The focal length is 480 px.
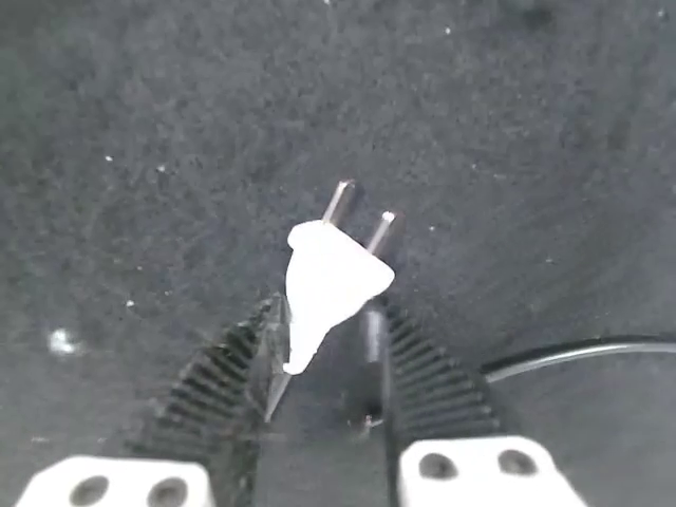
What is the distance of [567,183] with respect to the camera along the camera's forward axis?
118 millimetres

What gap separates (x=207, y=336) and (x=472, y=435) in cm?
7.1

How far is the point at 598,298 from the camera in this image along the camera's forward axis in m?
0.131

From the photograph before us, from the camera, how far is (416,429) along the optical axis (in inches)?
3.31

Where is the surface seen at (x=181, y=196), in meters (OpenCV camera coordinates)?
(-0.035, -0.011, 0.110)

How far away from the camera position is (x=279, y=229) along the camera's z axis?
0.378ft

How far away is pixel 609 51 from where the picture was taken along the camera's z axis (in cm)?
10.7

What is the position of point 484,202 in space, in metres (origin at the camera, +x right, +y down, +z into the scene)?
(0.037, -0.011, 0.118)

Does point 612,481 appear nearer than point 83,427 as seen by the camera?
No

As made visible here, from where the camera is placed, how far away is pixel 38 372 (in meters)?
0.124

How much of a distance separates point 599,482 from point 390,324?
107 millimetres

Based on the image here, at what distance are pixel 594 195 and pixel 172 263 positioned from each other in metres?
0.105

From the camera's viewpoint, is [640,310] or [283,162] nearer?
[283,162]

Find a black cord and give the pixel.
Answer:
(581, 354)

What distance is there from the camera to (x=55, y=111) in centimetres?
10.1

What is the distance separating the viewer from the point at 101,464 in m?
0.074

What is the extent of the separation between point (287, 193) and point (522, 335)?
0.250 feet

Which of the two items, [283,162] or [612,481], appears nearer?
[283,162]

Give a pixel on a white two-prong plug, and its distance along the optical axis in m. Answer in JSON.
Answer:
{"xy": [333, 275], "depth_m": 0.111}
